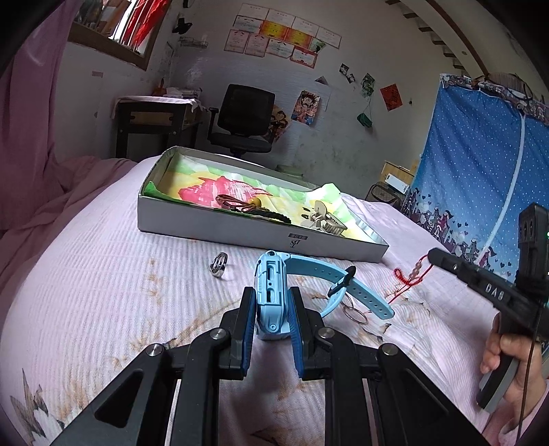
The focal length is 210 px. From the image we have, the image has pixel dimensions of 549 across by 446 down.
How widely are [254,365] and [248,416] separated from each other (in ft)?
0.100

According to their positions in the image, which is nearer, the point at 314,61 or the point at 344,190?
the point at 314,61

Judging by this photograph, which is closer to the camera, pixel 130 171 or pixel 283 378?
pixel 283 378

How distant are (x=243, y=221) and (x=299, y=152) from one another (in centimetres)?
222.3

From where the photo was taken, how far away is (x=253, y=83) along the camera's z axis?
1.655m

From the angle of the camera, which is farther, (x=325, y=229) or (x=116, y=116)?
(x=116, y=116)

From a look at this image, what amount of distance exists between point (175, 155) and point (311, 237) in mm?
284

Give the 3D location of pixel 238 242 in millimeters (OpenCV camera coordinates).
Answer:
(-32, 3, 208)

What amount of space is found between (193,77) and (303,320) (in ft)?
7.241

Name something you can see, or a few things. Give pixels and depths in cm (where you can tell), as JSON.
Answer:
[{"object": "silver ring", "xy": [219, 264]}, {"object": "yellow bead", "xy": [255, 202]}, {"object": "bracelet", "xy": [406, 280]}, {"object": "blue curtain", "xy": [480, 154]}, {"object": "shallow white box", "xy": [240, 233], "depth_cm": 20.2}, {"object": "light blue smartwatch", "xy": [269, 294], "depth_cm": 10.8}]

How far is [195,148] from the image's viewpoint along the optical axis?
1.927 meters

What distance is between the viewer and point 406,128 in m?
2.195

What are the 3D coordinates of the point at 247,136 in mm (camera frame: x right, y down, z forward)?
(-219, -944, 1769)

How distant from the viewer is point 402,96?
6.320 feet

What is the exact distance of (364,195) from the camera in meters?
2.676

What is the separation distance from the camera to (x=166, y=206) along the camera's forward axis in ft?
0.540

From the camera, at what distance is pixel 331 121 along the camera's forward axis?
2.040 meters

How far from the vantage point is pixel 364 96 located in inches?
74.75
